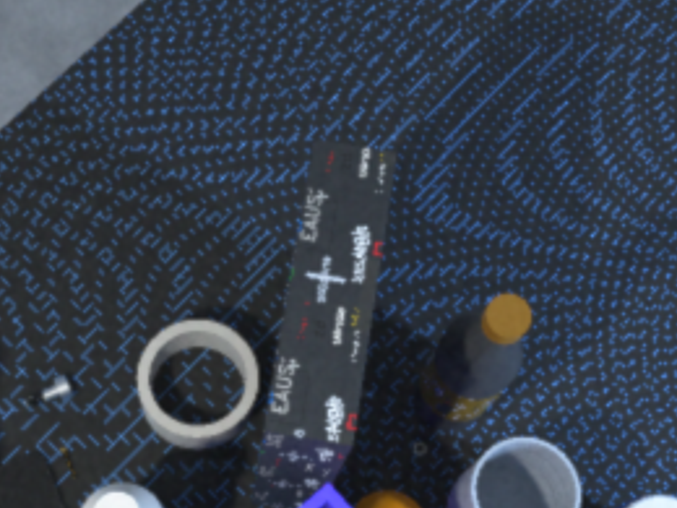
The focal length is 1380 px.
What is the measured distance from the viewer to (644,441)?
1123 millimetres

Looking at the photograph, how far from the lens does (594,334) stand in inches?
45.23

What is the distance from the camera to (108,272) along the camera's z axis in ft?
3.700

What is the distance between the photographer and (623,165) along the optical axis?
3.940 feet
